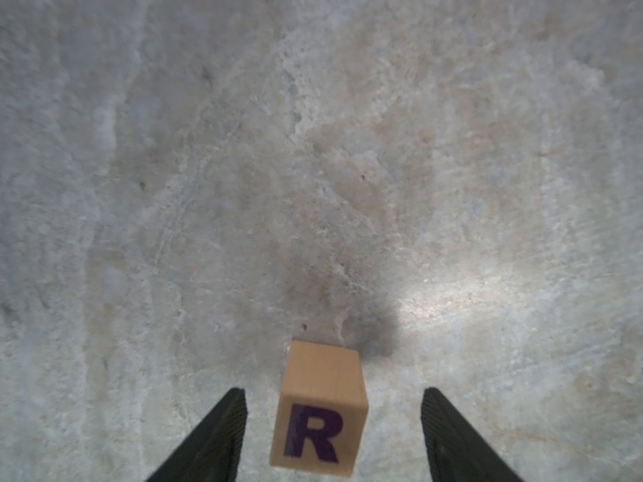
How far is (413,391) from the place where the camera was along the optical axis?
0.384 feet

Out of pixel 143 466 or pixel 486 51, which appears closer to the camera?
pixel 486 51

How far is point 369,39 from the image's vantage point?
9.2 centimetres

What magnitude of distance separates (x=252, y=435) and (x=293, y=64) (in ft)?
0.476

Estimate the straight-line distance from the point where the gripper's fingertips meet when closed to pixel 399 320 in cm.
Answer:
3.8

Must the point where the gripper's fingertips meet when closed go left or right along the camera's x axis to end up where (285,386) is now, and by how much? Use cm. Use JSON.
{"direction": "left", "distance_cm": 1.7}

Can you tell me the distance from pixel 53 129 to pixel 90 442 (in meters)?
0.127

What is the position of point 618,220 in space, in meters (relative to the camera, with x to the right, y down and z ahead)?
(0.117, -0.008, 0.100)

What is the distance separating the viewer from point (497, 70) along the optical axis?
9.2cm

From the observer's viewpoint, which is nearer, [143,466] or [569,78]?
[569,78]

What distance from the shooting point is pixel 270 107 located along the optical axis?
97 mm

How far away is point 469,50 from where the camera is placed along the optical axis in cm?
9.1

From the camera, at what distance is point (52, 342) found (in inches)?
4.63

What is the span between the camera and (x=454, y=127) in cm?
9.6

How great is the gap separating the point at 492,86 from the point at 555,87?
0.075 feet

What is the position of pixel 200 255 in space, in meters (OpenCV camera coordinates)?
(-0.047, 0.005, 0.108)

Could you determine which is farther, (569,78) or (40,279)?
(40,279)

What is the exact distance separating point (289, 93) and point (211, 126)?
0.098ft

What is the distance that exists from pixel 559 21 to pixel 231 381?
6.98 inches

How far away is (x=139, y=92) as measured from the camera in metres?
0.098

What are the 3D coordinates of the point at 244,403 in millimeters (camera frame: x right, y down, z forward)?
(-26, 52, 92)

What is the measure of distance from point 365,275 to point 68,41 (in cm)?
12.8

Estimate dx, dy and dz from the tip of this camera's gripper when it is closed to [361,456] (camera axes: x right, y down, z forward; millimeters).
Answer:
(14, 44, 31)

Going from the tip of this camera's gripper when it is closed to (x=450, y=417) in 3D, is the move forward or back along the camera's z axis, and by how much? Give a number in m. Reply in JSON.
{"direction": "back", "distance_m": 0.020}

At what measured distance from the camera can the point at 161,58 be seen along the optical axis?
9.6 cm
